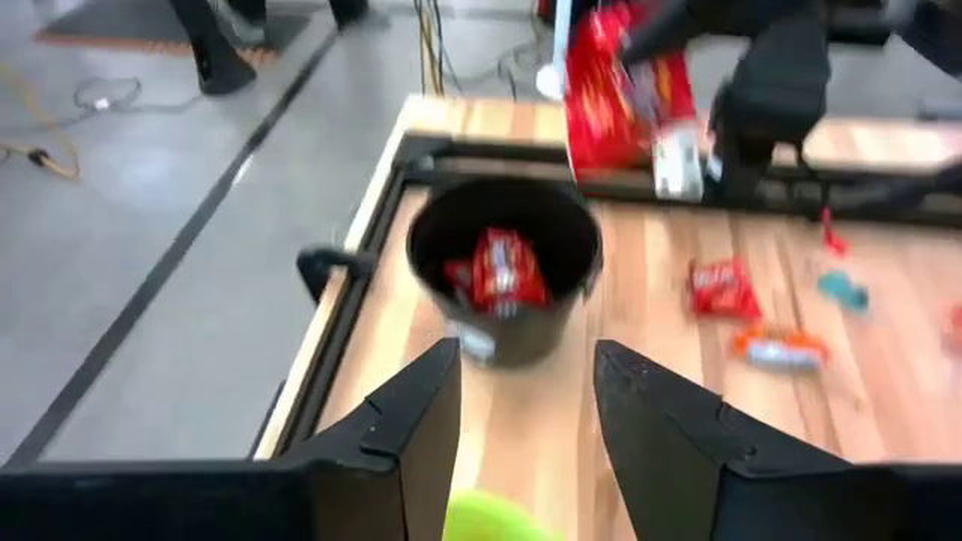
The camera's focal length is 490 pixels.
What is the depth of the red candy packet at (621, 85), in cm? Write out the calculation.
Physical span ≈ 6.0 cm
Edges: (566, 97), (686, 71)
Span in the image = √((686 - 566)² + (97 - 71)²) = 123 px
Depth = focal length · physical span / span in the image = 490 · 6.0 / 123 = 23.9 cm
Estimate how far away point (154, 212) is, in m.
1.778
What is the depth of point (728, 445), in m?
0.062
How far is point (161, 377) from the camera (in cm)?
137.3
